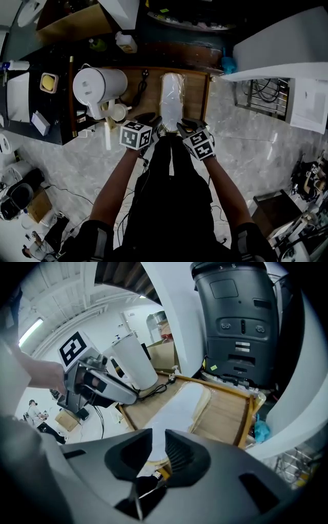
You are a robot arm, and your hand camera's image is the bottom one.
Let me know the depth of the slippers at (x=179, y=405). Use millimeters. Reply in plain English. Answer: Along the camera's viewing axis, the slippers at (x=179, y=405) is 210 mm out.
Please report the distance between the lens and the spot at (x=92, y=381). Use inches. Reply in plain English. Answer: Seen from the camera, the spot at (x=92, y=381) lies at a depth of 4.4 in.
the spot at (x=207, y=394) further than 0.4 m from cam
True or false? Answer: False
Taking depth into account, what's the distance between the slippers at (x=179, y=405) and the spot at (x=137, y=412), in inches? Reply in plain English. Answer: Going straight from the slippers at (x=179, y=405) to the spot at (x=137, y=412) covers 6.9 in.
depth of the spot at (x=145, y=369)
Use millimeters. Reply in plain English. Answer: Relative to the camera, the spot at (x=145, y=369) sits at a depth of 356 mm.
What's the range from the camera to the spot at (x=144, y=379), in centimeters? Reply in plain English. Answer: The depth of the spot at (x=144, y=379) is 37.0 cm.
